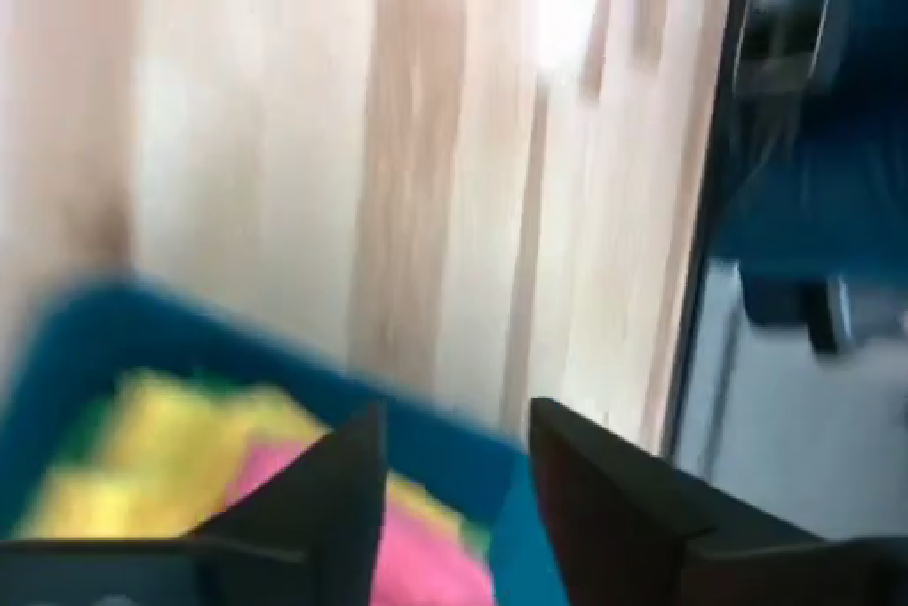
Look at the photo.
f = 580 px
how far to the yellow towel at [175, 452] from the fingertips
[inches] Digits only. 3.8
Tell me the sideways distance I'd have to cover to line up with the pink towel at [423, 578]. [inches] left 0.1
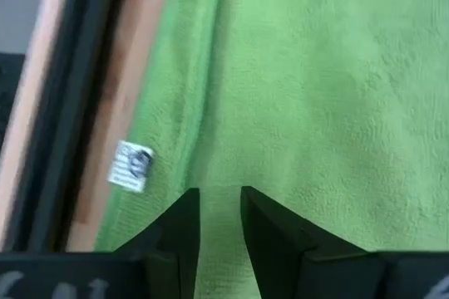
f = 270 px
how far to the dark frame rail at [67, 124] from the fingertips
[inches] Digits only. 3.0
Tell me the sideways distance I'd have to cover to line up with the small white label at [130, 166]. [inches] left 1.6
